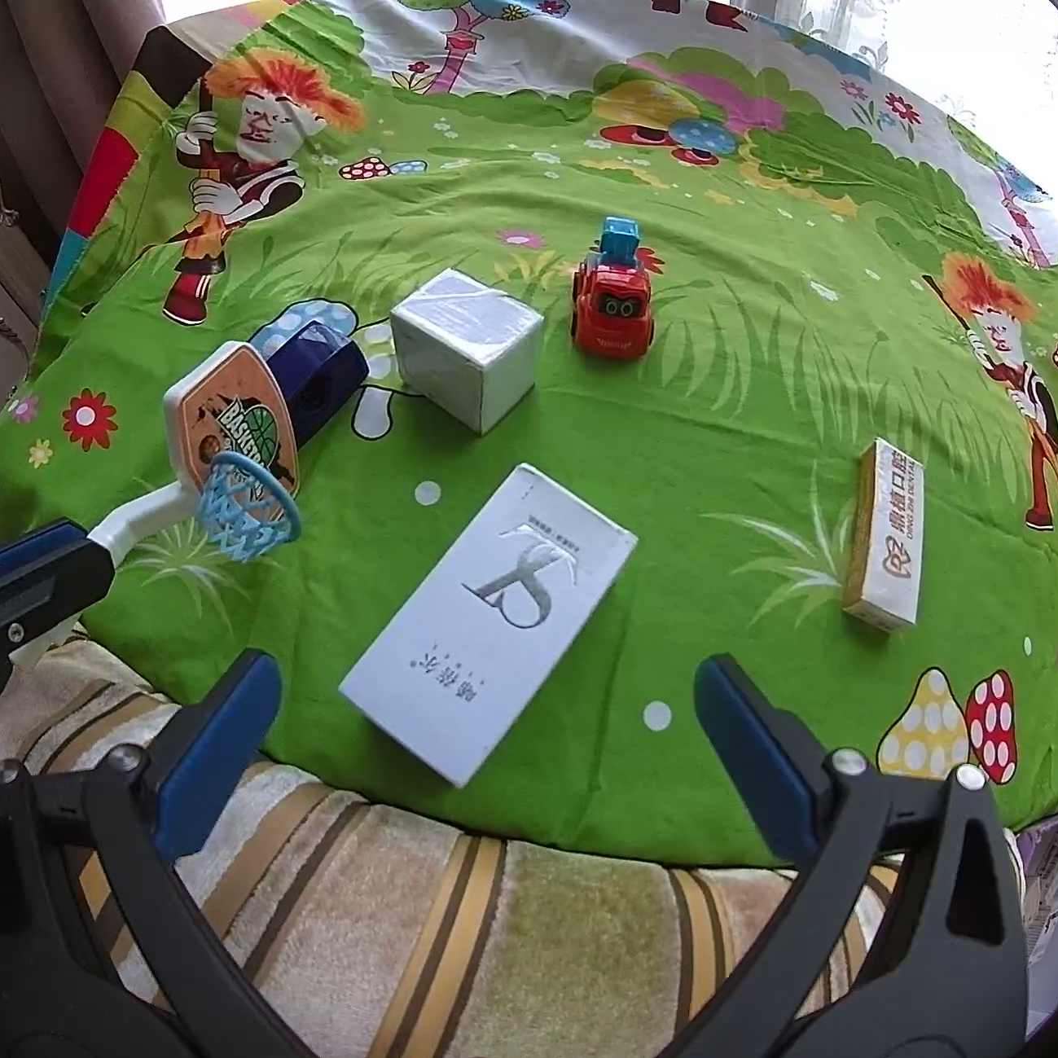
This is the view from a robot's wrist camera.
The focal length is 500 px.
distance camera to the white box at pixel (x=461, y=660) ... 12.2 centimeters
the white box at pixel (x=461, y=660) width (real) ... 4.0 centimeters
